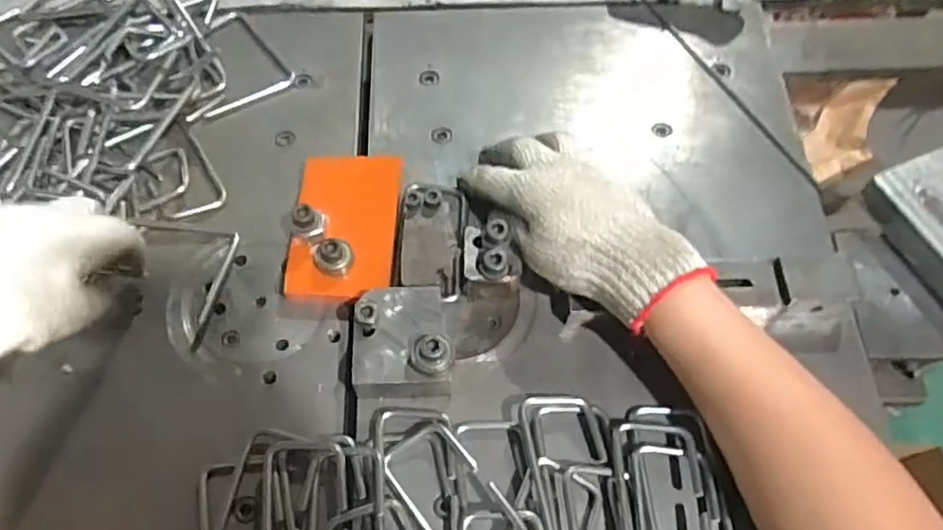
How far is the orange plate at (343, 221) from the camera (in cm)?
47.6
